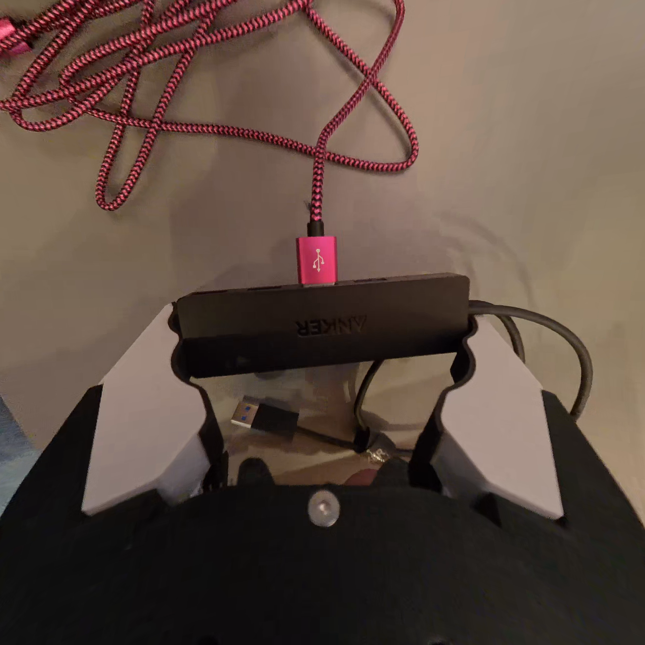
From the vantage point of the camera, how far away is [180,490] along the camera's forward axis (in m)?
0.062

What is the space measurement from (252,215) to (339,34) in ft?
0.305

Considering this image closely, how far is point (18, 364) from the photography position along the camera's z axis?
0.523 ft

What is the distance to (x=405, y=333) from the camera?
0.104 metres

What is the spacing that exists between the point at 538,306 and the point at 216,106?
201 millimetres

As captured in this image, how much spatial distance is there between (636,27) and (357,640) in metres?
0.248

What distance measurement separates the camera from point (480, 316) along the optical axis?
11.1 centimetres

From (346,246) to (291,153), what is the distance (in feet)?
0.179

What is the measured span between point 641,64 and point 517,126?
6.1 centimetres

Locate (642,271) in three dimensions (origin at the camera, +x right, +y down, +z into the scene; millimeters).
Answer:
(176, -28, 149)

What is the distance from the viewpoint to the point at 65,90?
123 millimetres

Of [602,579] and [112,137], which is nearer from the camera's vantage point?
[602,579]

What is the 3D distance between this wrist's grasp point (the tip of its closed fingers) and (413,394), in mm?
81

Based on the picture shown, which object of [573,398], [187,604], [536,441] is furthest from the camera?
[573,398]

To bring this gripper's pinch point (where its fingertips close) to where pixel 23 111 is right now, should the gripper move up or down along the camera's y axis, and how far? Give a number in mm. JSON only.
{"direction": "up", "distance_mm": 90}

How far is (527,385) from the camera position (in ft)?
0.266

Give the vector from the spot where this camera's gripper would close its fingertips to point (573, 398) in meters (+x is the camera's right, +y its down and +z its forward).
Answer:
(0.150, 0.060, 0.010)

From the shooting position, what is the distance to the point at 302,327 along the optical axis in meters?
0.100

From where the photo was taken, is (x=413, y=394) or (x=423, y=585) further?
(x=413, y=394)

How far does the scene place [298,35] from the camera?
12.9 cm

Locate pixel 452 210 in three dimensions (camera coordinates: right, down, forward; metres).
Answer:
(0.069, -0.059, 0.144)

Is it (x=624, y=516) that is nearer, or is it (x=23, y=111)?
(x=624, y=516)

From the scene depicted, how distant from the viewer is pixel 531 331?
0.155 meters

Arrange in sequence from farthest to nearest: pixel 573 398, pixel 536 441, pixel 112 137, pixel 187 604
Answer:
pixel 573 398 > pixel 112 137 > pixel 536 441 > pixel 187 604

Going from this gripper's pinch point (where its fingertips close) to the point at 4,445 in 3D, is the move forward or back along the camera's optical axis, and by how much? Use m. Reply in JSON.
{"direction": "forward", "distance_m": 0.077}

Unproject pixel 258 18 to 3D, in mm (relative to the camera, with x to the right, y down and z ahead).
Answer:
(-28, -135, 120)

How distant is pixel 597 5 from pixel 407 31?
88 millimetres
